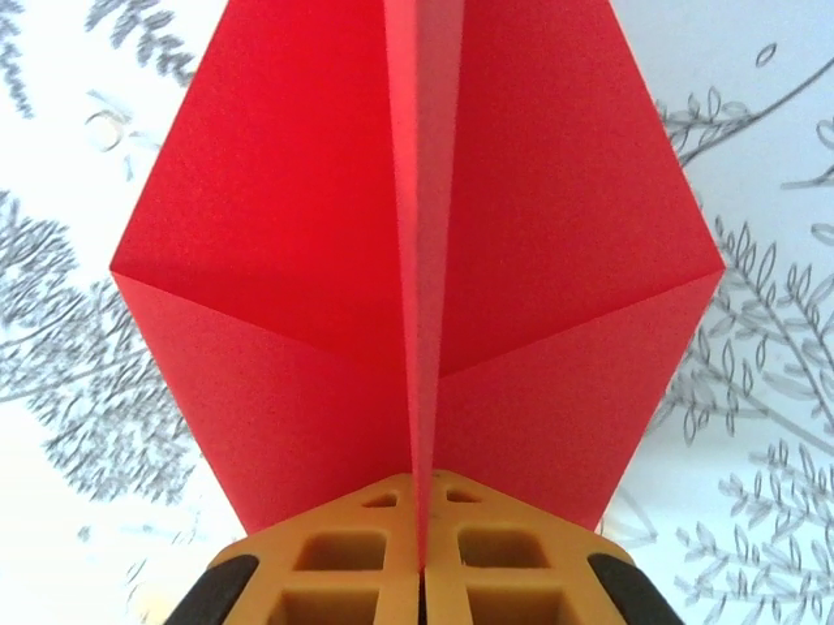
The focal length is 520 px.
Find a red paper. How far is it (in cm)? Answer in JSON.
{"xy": [502, 231], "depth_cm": 8.0}
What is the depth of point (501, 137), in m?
0.08
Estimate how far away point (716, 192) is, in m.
0.09
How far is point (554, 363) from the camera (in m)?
0.08
